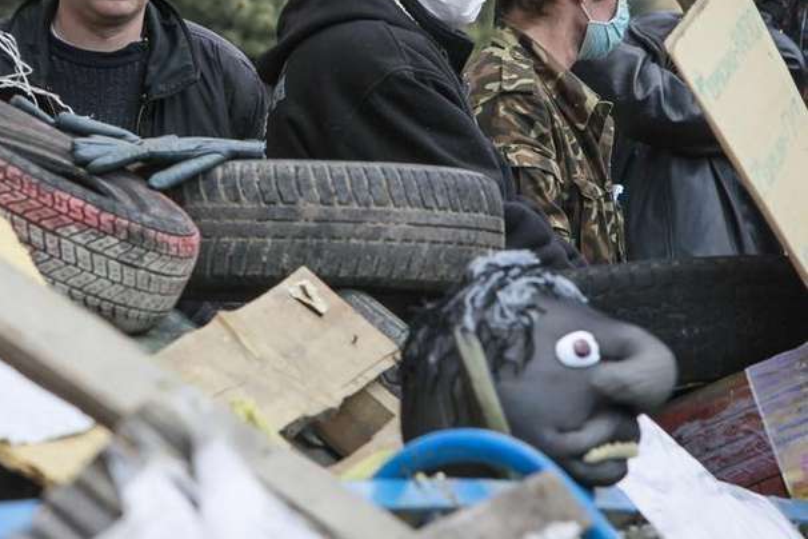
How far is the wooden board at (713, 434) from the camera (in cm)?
875.0
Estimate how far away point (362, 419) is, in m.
7.414
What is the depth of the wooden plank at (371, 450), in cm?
668.6
